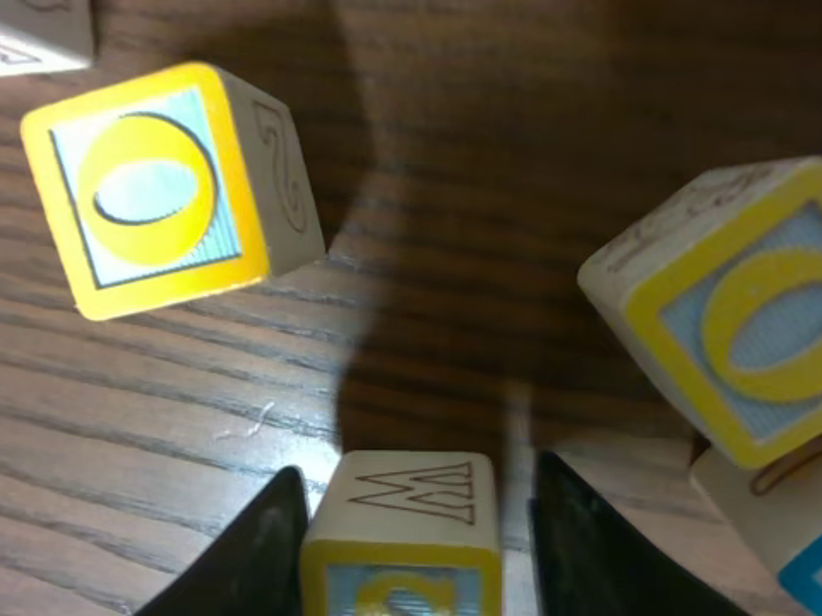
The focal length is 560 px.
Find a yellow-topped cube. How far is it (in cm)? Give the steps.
Location: (405, 556)
Endpoints: (307, 533), (499, 533)
Size in the image = 499 - 307 = 192 px
Actual size ~ 2.7 cm
Distance = focal length * actual size / size in the image = 560 * 2.7 / 192 = 7.9 cm
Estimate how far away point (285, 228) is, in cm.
8.4
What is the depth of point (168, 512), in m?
0.12
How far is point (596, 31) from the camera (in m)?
0.09
